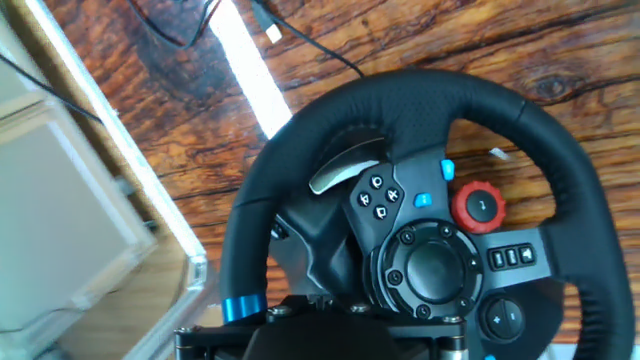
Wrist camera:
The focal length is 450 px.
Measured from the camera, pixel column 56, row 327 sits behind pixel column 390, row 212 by 138.7 centimetres.
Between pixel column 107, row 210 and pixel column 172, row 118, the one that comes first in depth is pixel column 172, row 118.
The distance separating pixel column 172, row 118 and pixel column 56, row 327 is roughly 153.6 centimetres.
